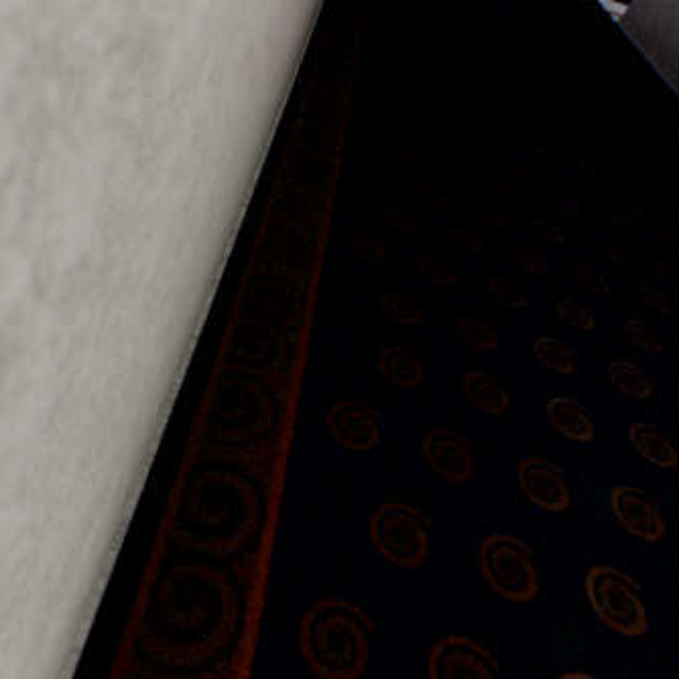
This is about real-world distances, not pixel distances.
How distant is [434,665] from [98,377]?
92 cm

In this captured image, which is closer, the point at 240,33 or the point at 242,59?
the point at 240,33

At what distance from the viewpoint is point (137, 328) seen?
1.84 ft

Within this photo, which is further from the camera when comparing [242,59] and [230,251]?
[230,251]

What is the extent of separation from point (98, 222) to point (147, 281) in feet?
0.73

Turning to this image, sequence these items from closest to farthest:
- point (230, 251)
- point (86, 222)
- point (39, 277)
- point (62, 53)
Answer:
point (62, 53), point (39, 277), point (86, 222), point (230, 251)

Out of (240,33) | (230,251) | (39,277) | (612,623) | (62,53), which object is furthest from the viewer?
(230,251)

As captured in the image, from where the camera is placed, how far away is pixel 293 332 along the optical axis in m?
1.59

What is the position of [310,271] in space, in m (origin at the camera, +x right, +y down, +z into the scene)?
(-0.09, -0.19, 1.77)

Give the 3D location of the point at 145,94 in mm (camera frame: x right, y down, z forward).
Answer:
(-103, -129, 320)

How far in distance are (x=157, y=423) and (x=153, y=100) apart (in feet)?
3.05

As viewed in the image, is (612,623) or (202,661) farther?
(612,623)

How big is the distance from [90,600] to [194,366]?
54cm

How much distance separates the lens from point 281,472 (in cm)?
131

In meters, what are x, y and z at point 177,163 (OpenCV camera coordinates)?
(-0.13, -0.14, 0.49)

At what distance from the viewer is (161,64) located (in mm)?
333

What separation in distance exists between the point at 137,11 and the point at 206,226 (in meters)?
0.65

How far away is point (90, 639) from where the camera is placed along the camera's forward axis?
3.28 ft

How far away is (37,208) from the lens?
0.22 m

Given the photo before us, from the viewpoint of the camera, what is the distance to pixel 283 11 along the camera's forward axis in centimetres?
104

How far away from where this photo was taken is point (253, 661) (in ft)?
3.49

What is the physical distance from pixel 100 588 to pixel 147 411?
0.97 feet

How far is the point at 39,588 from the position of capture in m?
0.50
